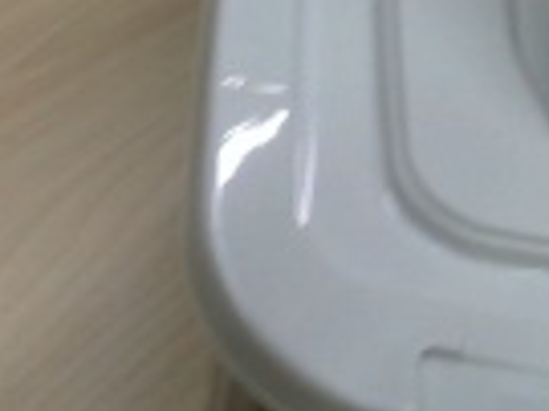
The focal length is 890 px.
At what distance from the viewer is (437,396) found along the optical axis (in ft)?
0.506

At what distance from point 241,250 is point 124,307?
13.6cm

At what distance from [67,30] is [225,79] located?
0.639 ft

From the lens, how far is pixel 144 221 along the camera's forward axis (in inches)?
12.13

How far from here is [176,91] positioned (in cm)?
34.6

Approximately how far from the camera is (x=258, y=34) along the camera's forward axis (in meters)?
0.190

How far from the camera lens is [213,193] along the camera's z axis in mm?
165

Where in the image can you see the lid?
(530, 42)

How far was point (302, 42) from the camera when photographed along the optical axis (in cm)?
19.4

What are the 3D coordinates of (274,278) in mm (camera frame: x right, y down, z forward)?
(-1, 13, 160)

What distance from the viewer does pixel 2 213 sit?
0.300m

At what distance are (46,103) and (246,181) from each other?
18.5cm

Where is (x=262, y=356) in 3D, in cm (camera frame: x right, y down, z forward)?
(-0.2, 2.6, 15.3)

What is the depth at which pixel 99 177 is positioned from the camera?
0.315m
